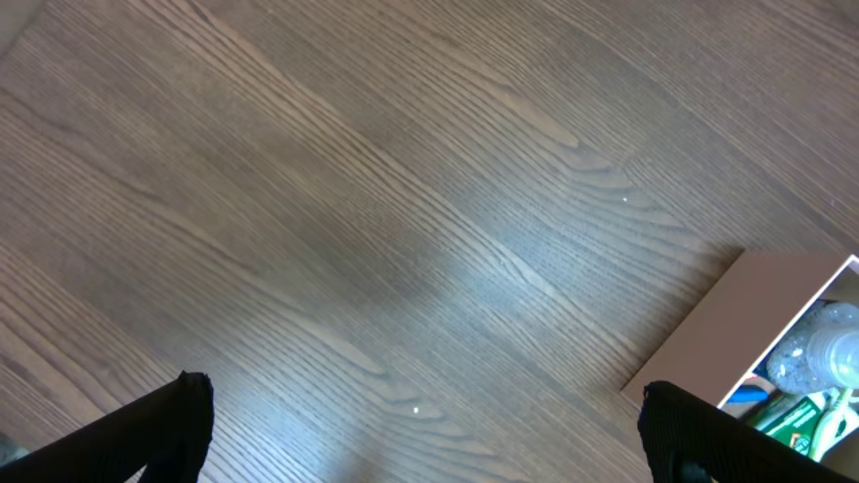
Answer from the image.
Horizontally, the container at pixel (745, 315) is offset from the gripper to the right.
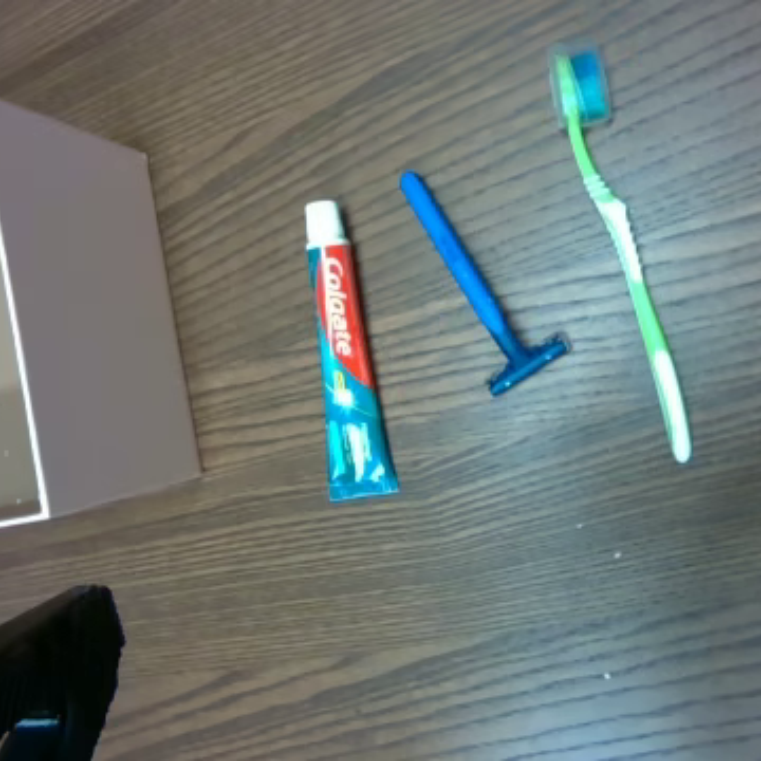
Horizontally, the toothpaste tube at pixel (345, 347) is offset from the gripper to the left.
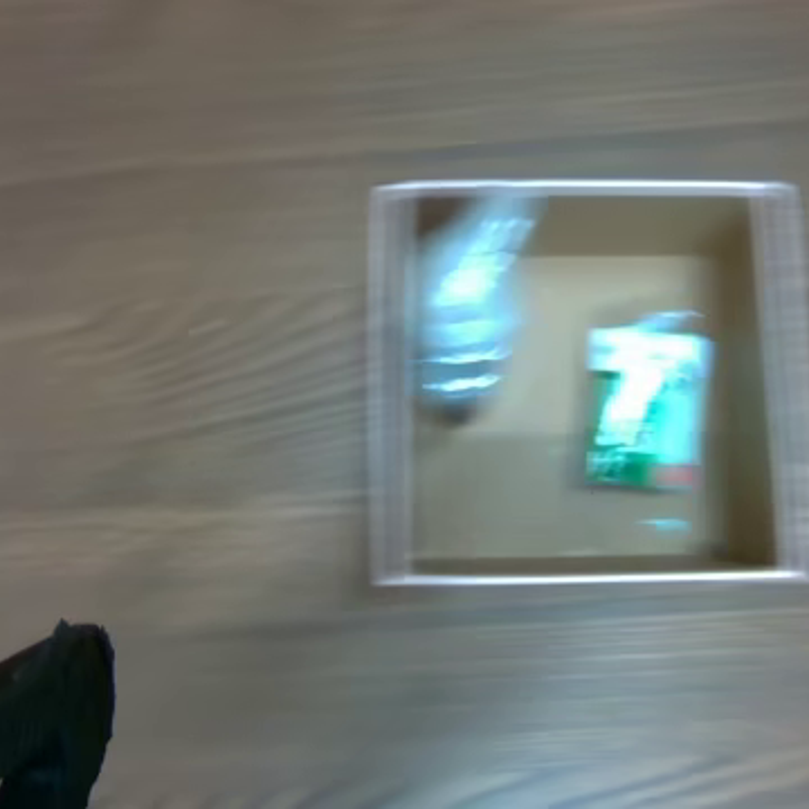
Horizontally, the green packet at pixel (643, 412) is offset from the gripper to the right.
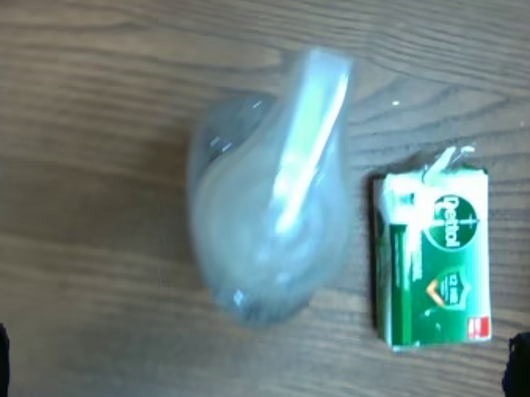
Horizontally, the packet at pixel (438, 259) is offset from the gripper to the right.
